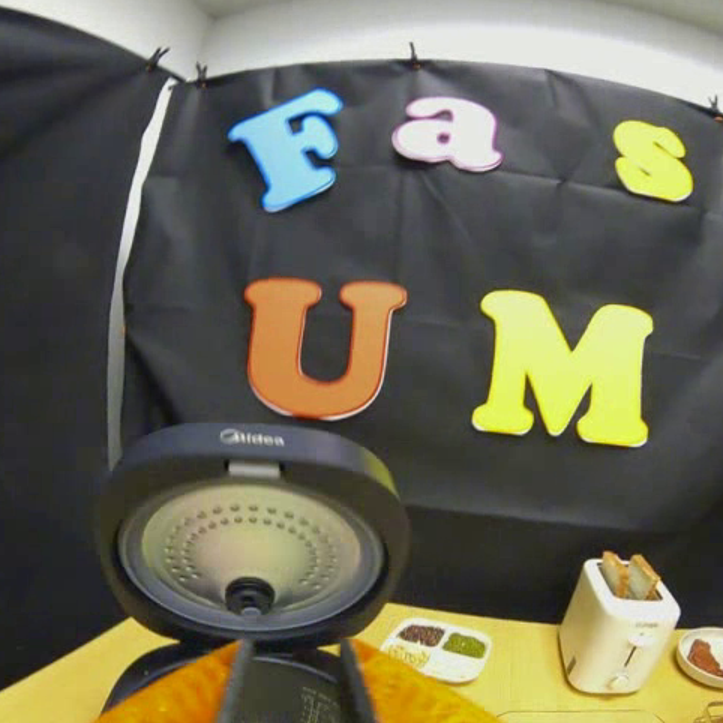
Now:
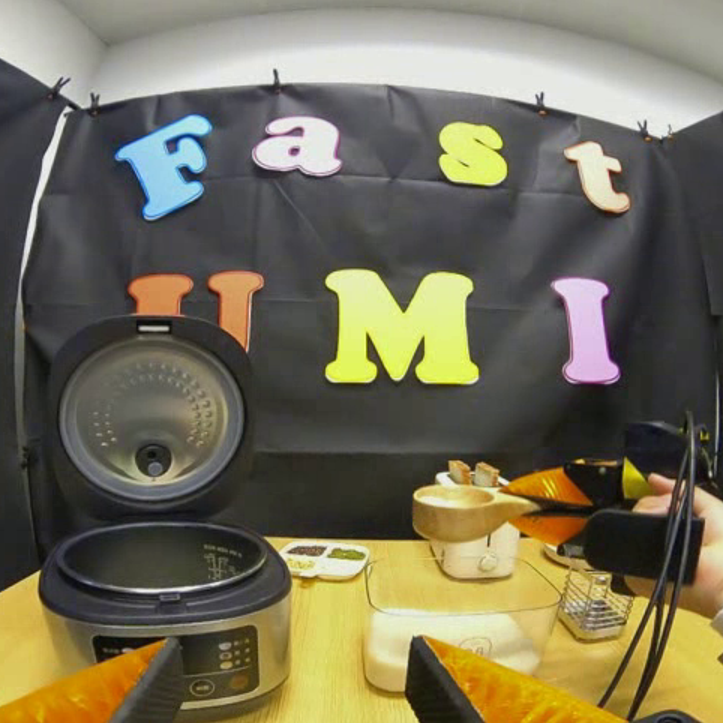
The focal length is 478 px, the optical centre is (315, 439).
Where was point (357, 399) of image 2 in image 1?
[505, 452]
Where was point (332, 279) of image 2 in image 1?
[489, 302]
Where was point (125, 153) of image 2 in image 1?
[240, 132]
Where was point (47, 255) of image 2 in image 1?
[150, 247]
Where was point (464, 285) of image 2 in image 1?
[643, 324]
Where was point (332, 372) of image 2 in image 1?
[480, 418]
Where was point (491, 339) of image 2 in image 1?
[666, 394]
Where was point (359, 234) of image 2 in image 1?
[523, 247]
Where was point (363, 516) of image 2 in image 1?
[491, 589]
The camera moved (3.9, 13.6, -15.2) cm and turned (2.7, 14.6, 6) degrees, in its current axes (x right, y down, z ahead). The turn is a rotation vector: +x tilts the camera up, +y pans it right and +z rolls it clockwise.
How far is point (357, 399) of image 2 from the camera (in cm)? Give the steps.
Same point in image 1: (505, 452)
Lens distortion: too large to triangulate
Depth ≈ 99.1 cm
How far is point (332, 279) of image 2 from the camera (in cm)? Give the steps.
Same point in image 1: (489, 302)
Lens distortion: too large to triangulate
Depth ≈ 97.8 cm
